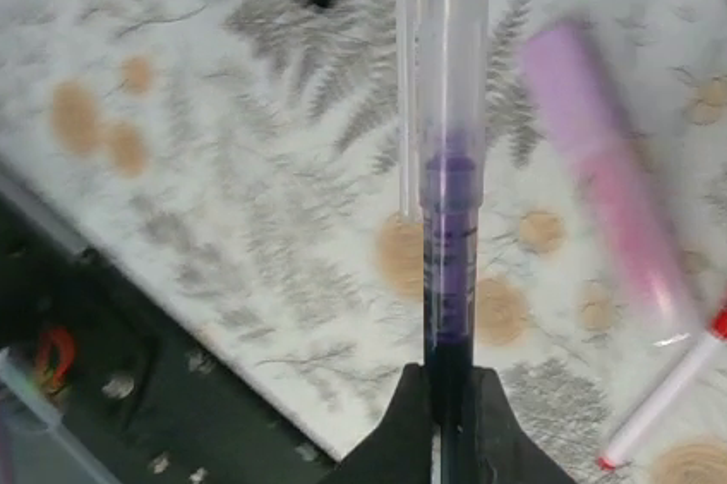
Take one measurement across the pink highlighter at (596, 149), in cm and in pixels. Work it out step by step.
True size: about 11.6 cm
Edges: (543, 31), (683, 338)
Size in the image = sqrt((683 - 543)^2 + (338 - 31)^2) = 337 px
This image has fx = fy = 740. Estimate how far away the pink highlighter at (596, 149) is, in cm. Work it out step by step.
Depth = focal length * true size / size in the image = 740 * 11.6 / 337 = 25.5 cm
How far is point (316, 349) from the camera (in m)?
0.35
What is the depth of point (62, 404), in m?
0.45
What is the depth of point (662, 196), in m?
0.26
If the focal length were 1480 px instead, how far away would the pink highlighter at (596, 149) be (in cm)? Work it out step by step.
Depth = focal length * true size / size in the image = 1480 * 11.6 / 337 = 50.9 cm
